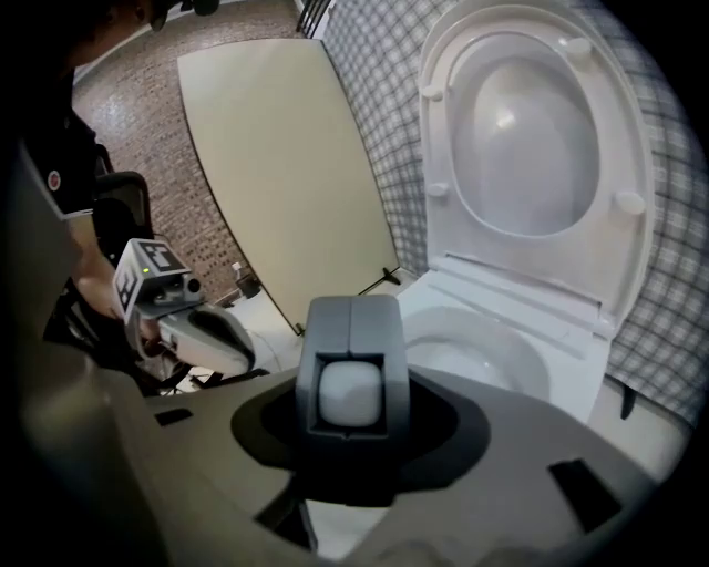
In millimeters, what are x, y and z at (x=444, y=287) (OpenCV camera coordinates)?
(177, 12, 305)

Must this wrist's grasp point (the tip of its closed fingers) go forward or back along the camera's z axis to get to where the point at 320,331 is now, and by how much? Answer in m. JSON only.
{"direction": "back", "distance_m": 0.027}

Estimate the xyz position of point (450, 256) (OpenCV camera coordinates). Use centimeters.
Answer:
(20.8, -5.4, 33.2)

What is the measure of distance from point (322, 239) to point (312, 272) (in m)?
0.20

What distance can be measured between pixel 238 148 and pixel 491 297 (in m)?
1.07

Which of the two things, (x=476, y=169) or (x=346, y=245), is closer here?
(x=476, y=169)

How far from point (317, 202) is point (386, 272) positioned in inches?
25.78

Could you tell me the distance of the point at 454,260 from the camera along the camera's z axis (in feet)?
1.05

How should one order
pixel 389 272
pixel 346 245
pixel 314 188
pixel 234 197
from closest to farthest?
pixel 234 197, pixel 314 188, pixel 346 245, pixel 389 272

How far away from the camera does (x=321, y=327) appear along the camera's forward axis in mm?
81

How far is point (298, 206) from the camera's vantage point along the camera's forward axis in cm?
80.1

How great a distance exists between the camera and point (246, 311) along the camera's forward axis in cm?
160.4

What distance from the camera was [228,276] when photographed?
1.90m

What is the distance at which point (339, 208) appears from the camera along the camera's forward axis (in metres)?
0.91

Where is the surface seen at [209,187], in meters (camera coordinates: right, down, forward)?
(-0.674, -0.436, 0.569)

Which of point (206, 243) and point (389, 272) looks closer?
point (389, 272)

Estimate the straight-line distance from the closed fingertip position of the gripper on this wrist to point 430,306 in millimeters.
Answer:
242

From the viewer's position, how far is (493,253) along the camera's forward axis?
0.24 metres

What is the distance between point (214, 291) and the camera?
6.054ft

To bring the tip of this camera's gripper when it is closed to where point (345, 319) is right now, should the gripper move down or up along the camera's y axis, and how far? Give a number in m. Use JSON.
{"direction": "up", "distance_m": 0.034}

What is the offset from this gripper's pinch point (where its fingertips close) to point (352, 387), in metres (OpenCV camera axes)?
(0.006, -0.007, -0.041)

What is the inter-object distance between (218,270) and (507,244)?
8.460 feet

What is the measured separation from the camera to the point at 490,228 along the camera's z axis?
0.21 metres

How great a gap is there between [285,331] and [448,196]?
116.5cm

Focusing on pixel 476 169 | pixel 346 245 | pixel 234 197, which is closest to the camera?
pixel 476 169

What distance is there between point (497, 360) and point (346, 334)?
12.77 inches
